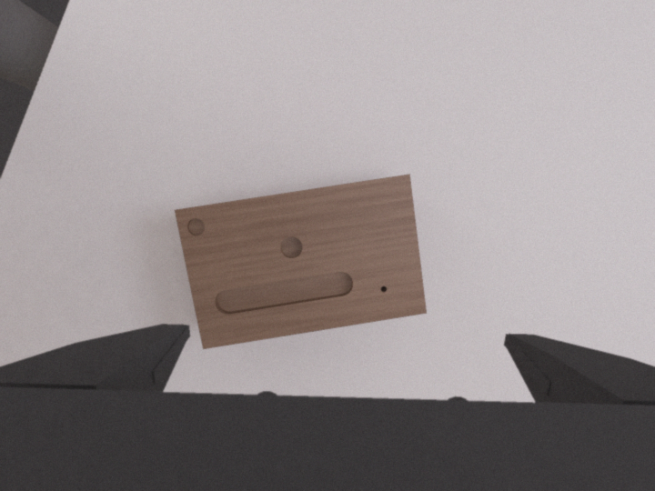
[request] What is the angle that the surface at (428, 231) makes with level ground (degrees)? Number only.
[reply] 0
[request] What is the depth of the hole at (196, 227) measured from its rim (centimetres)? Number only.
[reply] 0.4
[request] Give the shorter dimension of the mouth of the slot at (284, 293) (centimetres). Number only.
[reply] 2.2
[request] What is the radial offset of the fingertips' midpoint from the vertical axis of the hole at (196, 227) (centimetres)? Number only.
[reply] 11.1
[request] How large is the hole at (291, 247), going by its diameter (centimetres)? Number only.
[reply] 1.9
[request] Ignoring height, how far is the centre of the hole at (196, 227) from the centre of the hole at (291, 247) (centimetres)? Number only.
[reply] 8.1
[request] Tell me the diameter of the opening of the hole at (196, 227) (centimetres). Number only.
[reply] 1.5
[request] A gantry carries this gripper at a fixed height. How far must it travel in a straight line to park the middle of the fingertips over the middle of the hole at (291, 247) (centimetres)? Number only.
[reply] 3.0
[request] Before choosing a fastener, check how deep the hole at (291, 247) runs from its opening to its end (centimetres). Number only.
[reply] 0.9
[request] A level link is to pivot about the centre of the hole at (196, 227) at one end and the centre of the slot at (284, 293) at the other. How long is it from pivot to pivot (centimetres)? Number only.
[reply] 9.3
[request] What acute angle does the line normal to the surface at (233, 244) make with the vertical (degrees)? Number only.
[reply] 0
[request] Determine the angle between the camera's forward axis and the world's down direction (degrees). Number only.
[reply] 7
